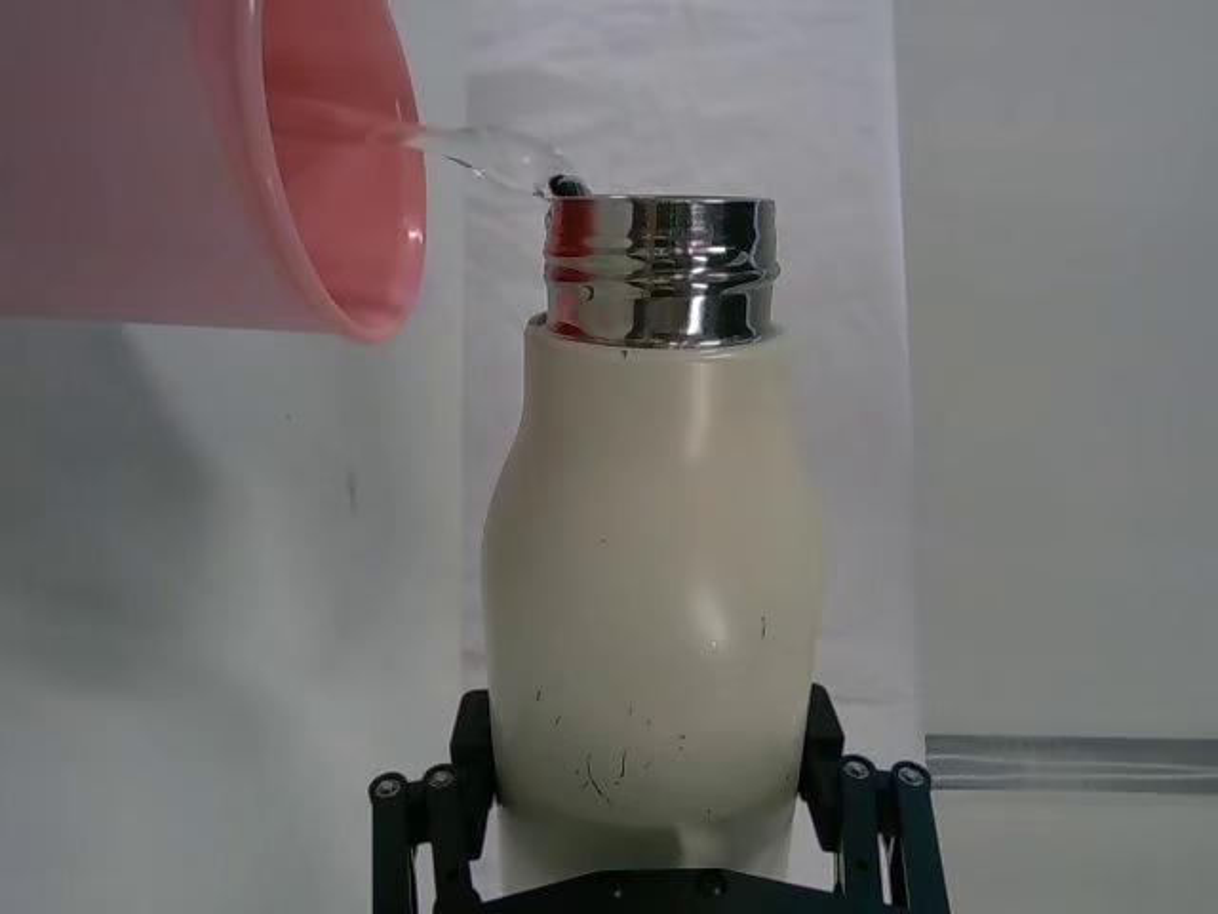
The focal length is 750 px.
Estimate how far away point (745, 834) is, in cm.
14.2
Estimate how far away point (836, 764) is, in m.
0.15
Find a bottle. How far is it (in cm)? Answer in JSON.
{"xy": [653, 537], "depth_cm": 12.0}
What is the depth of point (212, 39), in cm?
9.4
